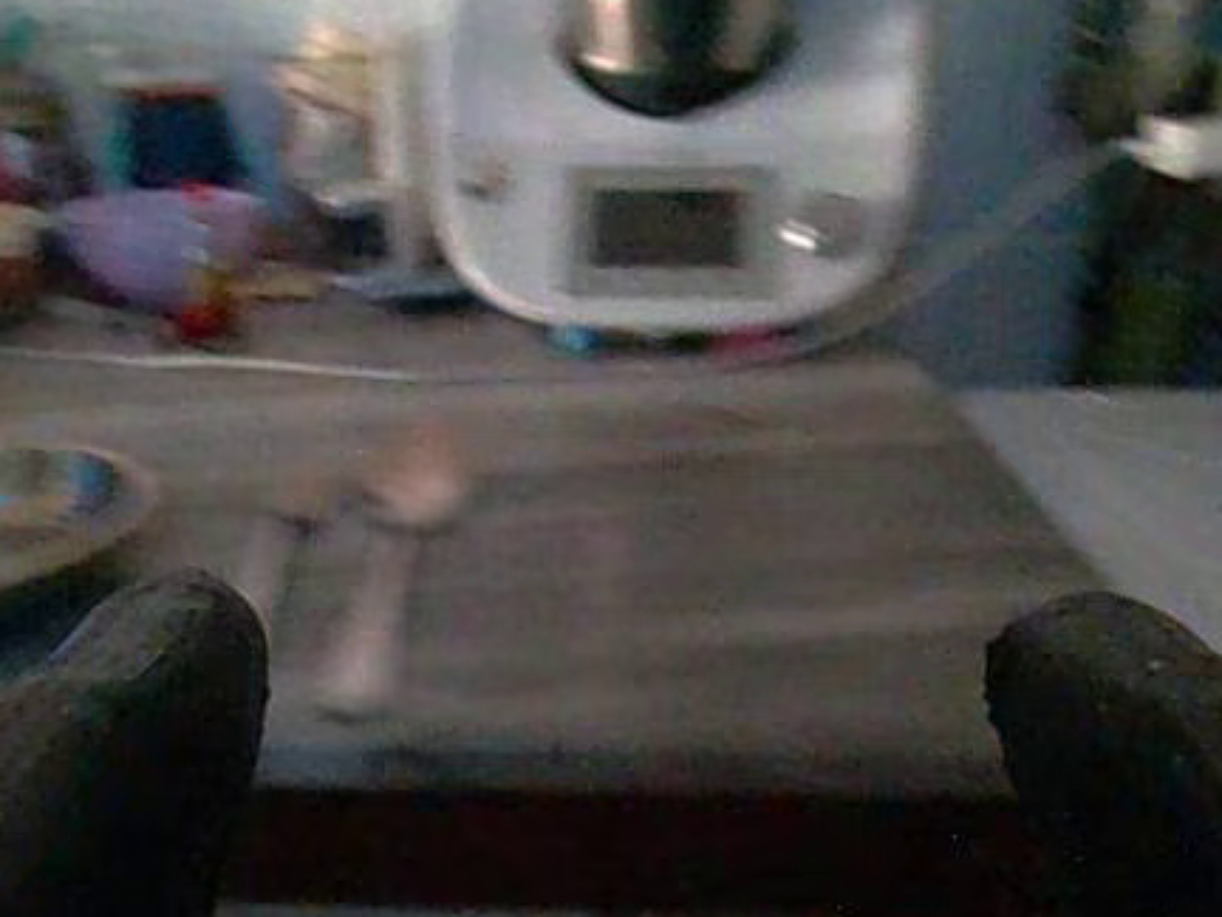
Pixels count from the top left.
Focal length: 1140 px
Moving the lilac plastic bowl at (131,239) which way, right or left, would make it less off-centre in the picture?
=> Right
Facing the lens head-on, would the lilac plastic bowl at (131,239) be off to your left or right?
=> Right
